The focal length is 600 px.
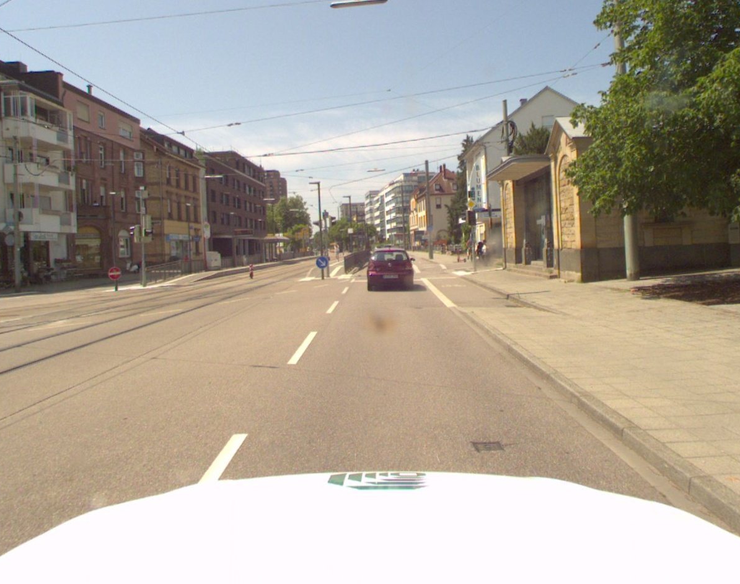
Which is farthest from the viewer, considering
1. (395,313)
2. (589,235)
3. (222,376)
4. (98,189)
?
(98,189)

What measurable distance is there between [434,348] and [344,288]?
492 inches

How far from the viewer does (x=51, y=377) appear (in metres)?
7.77

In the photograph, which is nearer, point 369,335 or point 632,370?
point 632,370

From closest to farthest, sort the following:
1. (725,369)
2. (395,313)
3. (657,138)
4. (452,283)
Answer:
(725,369) → (657,138) → (395,313) → (452,283)

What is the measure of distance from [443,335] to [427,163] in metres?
47.6

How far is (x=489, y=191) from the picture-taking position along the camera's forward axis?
5112cm

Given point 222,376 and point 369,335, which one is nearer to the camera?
point 222,376

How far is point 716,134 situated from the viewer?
37.7 feet

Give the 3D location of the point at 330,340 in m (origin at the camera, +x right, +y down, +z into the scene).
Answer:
(-0.63, 0.73, 9.63)

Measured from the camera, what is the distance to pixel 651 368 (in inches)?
256

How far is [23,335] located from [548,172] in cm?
1797

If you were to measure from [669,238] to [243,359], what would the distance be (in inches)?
604

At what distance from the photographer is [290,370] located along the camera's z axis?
24.1 feet

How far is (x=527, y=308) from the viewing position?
43.3ft

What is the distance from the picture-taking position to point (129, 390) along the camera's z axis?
21.9 feet

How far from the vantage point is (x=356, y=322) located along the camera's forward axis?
1160 cm

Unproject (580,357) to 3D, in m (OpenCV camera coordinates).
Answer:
(2.55, 0.77, 7.36)

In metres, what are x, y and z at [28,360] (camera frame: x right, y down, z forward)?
(-5.21, 1.01, 9.28)

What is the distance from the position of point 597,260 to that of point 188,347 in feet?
44.5

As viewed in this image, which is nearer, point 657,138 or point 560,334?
point 560,334

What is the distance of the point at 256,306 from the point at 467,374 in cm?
1023

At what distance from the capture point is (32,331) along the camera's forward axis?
41.8 feet
